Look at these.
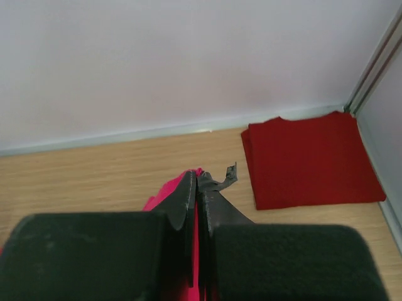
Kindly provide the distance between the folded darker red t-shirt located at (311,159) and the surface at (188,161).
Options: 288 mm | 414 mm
288 mm
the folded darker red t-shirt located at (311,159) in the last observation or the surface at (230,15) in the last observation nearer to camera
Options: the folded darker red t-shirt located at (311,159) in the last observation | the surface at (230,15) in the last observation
the surface at (230,15) in the last observation
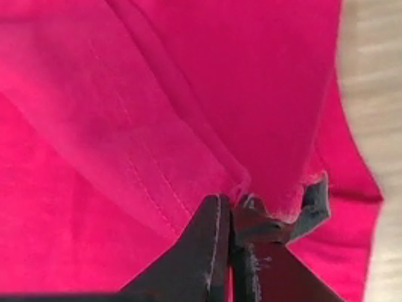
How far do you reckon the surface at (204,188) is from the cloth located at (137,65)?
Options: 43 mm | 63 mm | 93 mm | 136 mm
63 mm
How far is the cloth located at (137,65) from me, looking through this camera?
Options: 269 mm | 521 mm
269 mm
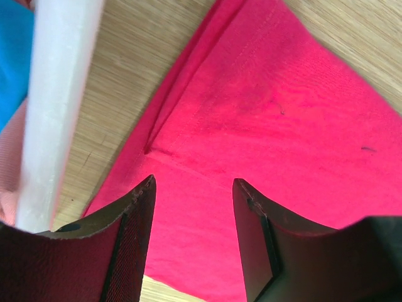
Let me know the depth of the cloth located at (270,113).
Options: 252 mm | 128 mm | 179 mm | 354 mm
179 mm
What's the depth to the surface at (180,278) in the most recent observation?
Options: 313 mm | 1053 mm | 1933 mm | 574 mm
313 mm
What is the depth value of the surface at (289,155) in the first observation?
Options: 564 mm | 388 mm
564 mm
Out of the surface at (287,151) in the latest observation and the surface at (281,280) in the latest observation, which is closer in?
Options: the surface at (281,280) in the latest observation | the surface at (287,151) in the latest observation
the surface at (281,280) in the latest observation
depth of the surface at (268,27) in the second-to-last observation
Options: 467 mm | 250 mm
250 mm
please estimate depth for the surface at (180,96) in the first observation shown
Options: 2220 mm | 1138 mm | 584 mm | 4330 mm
584 mm
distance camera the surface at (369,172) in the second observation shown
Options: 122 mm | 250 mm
250 mm
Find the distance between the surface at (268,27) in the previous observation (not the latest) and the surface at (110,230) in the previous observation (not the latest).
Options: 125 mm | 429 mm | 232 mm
125 mm
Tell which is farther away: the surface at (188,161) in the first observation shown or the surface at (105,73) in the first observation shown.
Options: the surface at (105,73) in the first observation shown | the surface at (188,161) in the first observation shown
the surface at (188,161) in the first observation shown
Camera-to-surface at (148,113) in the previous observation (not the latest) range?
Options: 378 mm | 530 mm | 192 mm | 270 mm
270 mm
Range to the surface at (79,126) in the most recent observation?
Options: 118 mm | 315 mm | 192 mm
192 mm
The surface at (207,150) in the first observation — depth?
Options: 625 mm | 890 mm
625 mm
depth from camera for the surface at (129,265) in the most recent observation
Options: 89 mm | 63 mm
89 mm
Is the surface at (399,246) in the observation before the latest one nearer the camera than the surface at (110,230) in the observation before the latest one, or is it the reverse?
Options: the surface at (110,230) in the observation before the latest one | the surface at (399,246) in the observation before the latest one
the surface at (399,246) in the observation before the latest one
